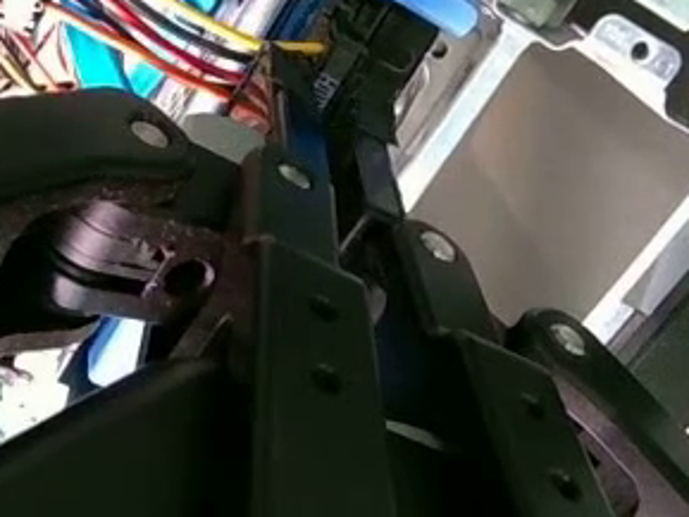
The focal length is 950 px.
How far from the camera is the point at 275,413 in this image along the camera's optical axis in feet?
0.255

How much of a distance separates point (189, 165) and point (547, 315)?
5.2 cm

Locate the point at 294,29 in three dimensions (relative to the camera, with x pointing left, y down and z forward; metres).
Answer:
(0.009, -0.041, 0.165)

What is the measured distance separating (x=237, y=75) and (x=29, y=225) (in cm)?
6.6

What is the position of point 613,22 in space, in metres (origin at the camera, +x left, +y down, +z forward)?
(-0.045, -0.040, 0.162)

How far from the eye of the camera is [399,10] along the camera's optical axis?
0.161 metres

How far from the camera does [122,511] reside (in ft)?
0.235

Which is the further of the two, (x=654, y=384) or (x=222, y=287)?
(x=654, y=384)

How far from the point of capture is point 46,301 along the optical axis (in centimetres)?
10.9

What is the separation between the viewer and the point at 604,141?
0.223 meters

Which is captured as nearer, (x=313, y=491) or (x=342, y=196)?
(x=313, y=491)

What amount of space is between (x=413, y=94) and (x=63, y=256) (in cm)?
8.7

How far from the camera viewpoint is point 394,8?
16.1cm

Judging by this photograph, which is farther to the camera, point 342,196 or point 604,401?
point 342,196

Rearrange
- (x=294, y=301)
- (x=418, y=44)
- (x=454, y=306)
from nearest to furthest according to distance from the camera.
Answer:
1. (x=294, y=301)
2. (x=454, y=306)
3. (x=418, y=44)

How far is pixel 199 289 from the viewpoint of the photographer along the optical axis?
114 mm

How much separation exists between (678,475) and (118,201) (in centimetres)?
7.0

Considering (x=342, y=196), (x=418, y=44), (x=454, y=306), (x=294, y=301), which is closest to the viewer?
(x=294, y=301)

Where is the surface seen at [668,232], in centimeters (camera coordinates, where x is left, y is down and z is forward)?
(-5.7, -0.5, 17.3)

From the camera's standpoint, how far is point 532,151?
10.52 inches

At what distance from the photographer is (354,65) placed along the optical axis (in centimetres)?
16.5

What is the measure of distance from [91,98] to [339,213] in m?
0.042
